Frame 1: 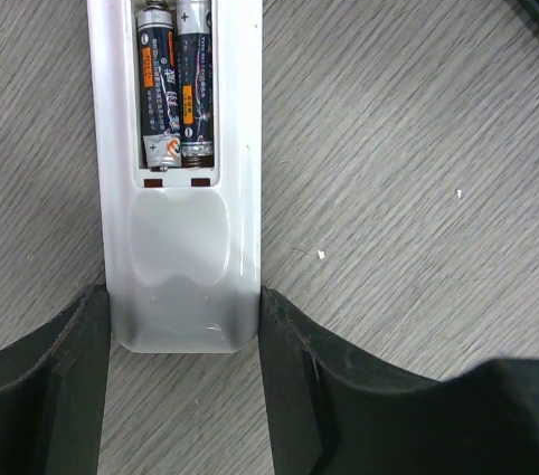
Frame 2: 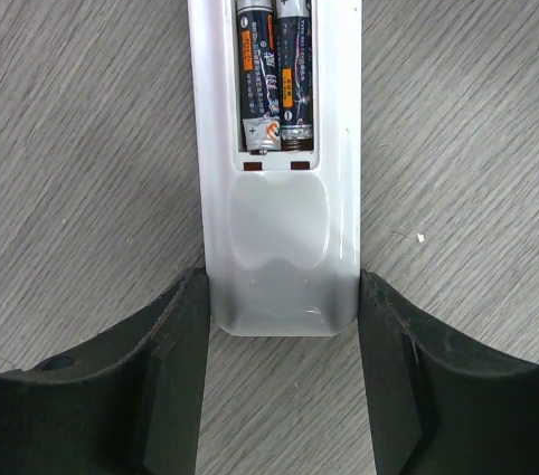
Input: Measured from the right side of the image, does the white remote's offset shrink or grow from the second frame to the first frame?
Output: grow
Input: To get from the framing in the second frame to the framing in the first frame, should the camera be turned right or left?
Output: right
